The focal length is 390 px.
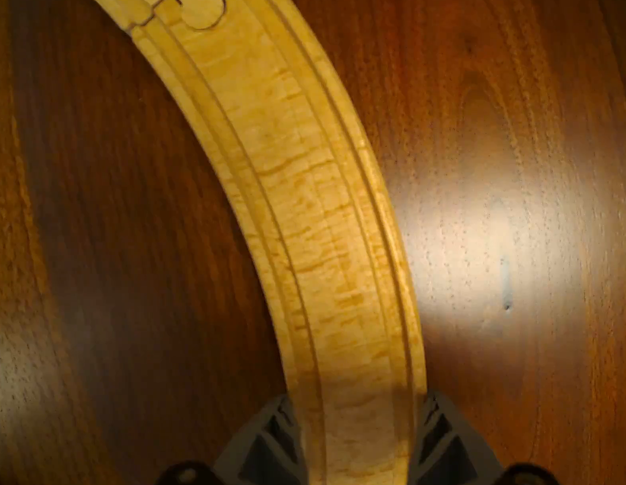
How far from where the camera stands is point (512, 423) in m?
0.112

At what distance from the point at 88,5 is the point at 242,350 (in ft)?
0.394

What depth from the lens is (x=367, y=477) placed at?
10.1 centimetres

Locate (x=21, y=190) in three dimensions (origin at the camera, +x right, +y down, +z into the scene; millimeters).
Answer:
(-95, -19, 122)

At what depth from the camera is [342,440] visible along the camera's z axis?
0.103 meters

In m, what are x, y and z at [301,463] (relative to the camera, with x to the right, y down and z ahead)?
(-0.003, 0.051, 0.083)

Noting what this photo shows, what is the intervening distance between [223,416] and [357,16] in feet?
0.422

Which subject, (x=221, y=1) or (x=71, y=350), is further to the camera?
(x=71, y=350)

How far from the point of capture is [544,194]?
11.0 cm

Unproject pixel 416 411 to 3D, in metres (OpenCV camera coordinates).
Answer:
(0.029, 0.048, 0.102)

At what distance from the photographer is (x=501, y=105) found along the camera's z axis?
0.361 ft

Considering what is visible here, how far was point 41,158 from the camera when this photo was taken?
0.399 ft

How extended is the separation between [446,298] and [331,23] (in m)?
0.087

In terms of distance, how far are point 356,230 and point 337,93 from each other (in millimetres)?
35

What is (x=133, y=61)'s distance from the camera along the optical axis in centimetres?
11.8

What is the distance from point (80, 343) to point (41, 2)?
11.5cm

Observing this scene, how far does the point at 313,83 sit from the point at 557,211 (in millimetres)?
81

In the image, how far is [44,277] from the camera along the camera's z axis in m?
0.123

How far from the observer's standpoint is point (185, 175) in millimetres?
118
